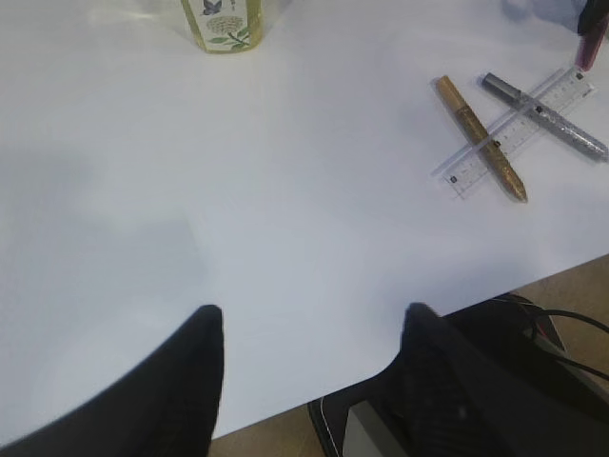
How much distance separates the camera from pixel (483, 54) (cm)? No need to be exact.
That's 43 centimeters.

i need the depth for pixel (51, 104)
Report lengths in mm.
Close to 403 millimeters.

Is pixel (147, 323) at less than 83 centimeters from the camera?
Yep.

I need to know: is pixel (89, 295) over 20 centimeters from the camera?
Yep.

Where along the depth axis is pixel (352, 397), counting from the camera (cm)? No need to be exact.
It's about 93 centimeters away.

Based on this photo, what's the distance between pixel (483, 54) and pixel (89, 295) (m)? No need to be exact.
Looks like 0.40 meters.

